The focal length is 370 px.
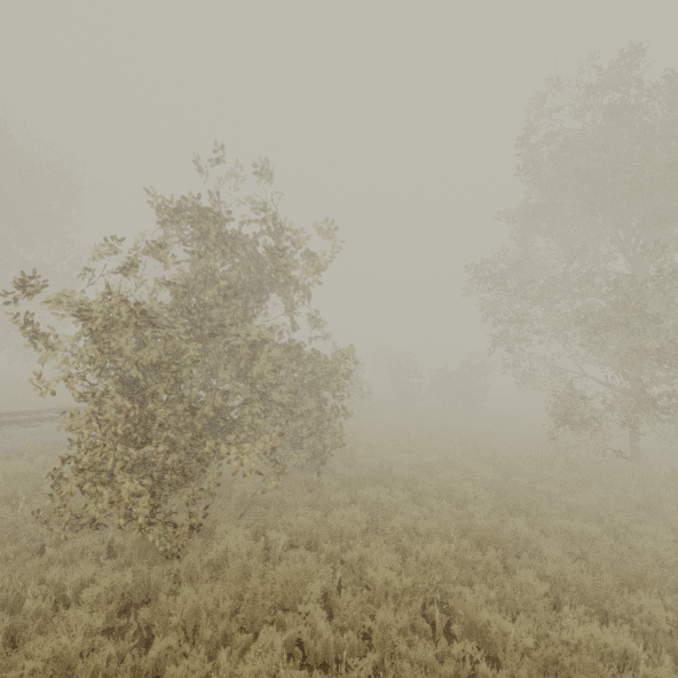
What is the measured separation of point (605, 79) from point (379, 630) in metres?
16.3

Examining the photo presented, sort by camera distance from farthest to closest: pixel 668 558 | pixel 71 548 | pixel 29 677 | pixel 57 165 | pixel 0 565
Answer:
pixel 57 165
pixel 668 558
pixel 71 548
pixel 0 565
pixel 29 677

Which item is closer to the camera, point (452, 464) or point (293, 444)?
point (293, 444)

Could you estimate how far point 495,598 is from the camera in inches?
209

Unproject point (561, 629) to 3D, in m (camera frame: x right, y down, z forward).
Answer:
(3.00, 3.91, 4.87)

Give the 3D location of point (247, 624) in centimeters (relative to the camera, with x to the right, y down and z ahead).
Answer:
(-115, 362, 463)

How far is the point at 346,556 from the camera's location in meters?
5.79

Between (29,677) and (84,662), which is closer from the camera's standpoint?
(29,677)

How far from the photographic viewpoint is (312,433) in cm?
966

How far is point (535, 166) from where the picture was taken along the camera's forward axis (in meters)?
14.0

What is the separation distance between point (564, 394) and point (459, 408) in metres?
13.8

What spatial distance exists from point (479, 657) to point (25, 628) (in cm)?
538

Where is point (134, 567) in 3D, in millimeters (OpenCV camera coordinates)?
(-2823, 3170, 5094)

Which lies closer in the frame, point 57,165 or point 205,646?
point 205,646

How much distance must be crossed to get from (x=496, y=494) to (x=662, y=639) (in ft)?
16.4

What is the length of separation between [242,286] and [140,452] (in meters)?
4.18

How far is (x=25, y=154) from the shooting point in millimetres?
23800

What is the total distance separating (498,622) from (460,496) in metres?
5.03

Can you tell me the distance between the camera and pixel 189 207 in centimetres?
774

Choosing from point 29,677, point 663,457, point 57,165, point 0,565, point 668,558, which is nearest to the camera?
point 29,677

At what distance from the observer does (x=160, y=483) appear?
6178mm

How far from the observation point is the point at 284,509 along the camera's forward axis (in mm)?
7851

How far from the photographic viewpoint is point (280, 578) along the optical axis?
16.5 ft
